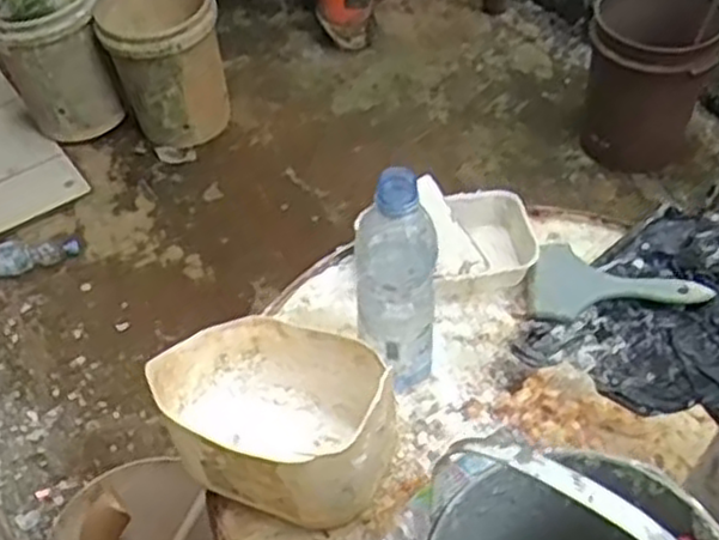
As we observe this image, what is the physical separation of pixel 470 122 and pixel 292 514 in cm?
216.0

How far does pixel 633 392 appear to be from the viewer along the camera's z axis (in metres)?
0.782

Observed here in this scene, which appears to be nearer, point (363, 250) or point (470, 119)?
point (363, 250)

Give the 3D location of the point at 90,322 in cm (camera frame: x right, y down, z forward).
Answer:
(-69.6, 13.8, 218.3)

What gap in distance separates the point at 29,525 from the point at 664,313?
144.8cm

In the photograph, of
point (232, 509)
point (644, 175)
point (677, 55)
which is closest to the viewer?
point (232, 509)

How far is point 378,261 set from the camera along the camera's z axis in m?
0.675

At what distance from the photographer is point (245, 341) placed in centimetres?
76.5

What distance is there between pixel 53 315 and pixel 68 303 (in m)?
0.052

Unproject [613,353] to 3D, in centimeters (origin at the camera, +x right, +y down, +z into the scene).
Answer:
(24.5, 8.2, 82.0)

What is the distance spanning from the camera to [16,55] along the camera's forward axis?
2399 mm

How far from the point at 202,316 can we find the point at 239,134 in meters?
0.788

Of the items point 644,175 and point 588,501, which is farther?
point 644,175

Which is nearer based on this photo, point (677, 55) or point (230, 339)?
point (230, 339)

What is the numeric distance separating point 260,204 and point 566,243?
1609mm

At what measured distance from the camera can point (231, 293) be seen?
2.165 m

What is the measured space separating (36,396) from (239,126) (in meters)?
1.101

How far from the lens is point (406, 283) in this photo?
665mm

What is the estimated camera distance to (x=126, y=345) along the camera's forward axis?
6.961ft

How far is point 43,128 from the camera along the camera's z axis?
2664mm

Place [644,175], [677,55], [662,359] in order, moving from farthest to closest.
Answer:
[644,175] → [677,55] → [662,359]

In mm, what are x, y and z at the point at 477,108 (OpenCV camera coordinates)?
(369, -500, 2723)

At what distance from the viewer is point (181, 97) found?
250.6 centimetres
